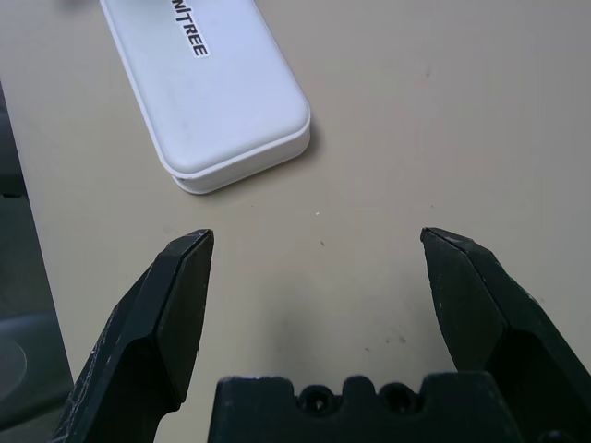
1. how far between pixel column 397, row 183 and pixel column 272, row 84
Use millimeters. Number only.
94
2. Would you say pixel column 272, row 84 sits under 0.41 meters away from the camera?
Yes.
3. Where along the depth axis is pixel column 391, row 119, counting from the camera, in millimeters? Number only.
231
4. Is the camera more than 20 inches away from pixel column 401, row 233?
No.
